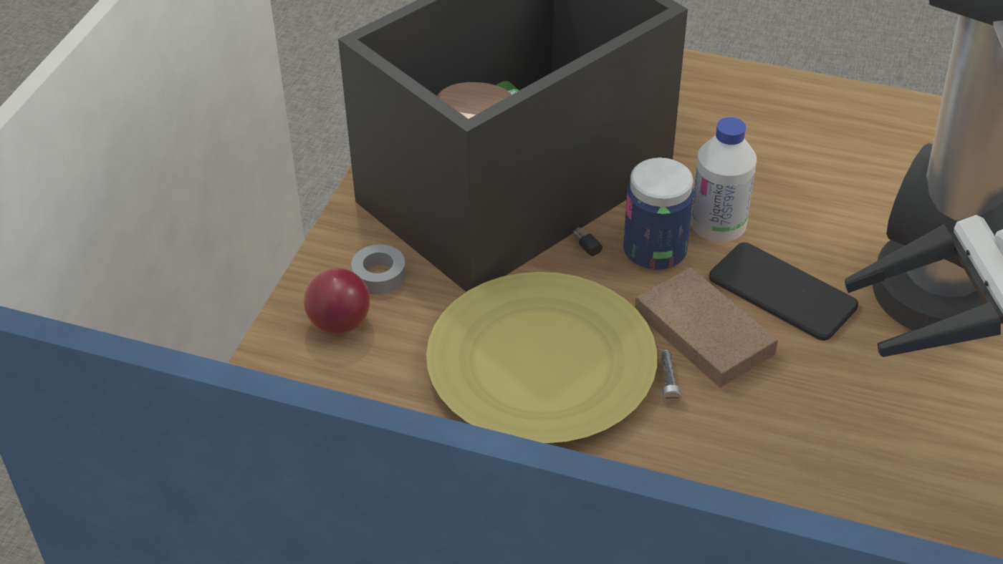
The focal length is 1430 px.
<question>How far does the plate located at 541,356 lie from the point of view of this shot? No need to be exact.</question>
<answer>1.4 metres</answer>
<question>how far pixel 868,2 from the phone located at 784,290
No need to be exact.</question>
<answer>1.9 metres</answer>
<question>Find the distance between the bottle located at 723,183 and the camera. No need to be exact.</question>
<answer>1.5 metres</answer>
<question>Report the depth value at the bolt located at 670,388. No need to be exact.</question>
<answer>1.4 metres</answer>
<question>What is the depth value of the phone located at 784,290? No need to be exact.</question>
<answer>1.5 metres</answer>
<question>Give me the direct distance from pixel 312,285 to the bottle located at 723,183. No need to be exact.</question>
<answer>0.4 metres</answer>
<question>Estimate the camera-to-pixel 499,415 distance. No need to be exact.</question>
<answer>1.4 metres</answer>
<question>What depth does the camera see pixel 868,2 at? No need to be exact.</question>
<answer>3.2 metres</answer>
